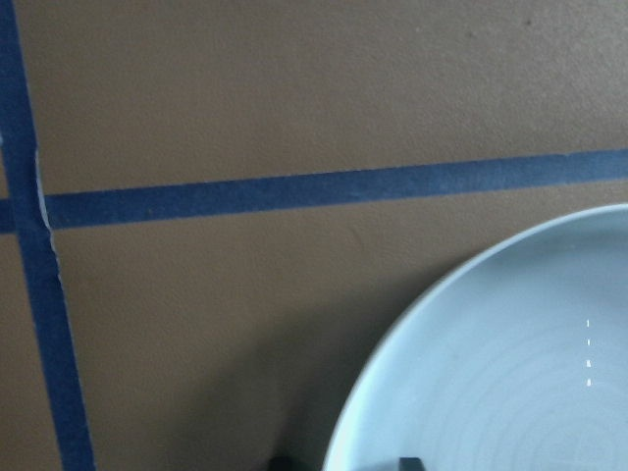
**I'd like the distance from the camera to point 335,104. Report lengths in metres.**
Looks like 0.139m.

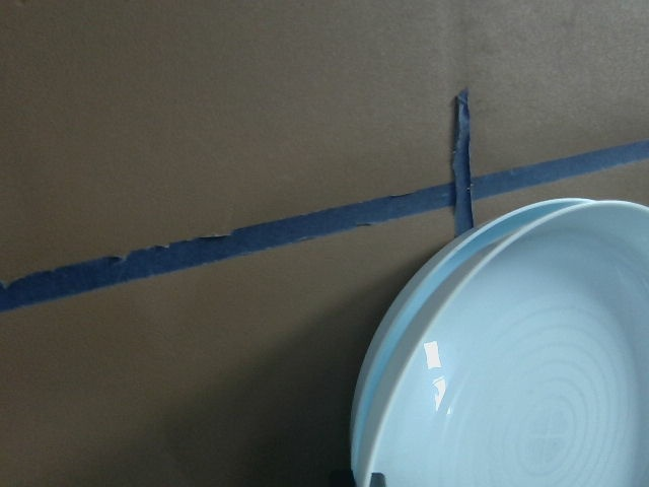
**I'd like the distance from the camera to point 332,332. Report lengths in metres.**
Looks like 0.192m.

